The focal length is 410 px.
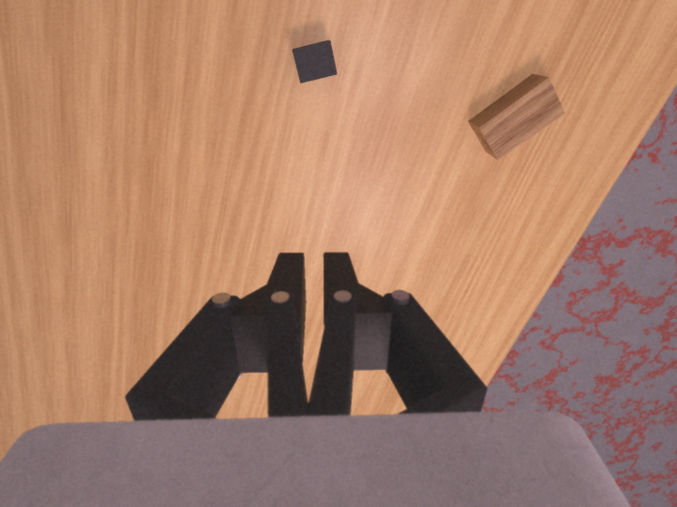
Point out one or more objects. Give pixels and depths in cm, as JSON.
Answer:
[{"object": "block", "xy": [314, 61], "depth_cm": 34.3}]

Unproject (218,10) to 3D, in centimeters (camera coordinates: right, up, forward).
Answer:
(-10.1, 20.4, 34.2)

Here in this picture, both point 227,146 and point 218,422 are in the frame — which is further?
point 227,146

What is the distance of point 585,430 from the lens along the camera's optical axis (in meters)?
2.031

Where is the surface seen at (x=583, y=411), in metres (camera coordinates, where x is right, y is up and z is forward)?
(1.176, -0.761, 1.959)

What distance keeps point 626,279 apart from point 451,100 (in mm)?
1586

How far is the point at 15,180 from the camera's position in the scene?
39.7cm

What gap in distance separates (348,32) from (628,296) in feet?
5.755

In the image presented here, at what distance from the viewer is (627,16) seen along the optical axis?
0.369 m

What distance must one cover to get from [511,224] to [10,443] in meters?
0.729

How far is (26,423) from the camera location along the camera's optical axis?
21.84 inches

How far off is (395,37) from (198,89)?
0.183 metres

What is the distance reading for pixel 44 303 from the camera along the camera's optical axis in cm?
46.6

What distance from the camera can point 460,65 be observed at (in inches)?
14.86

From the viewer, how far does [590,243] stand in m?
1.494

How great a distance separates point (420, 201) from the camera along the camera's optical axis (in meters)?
0.441

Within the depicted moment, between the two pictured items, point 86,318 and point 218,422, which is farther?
point 86,318

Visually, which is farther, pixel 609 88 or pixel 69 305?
pixel 69 305
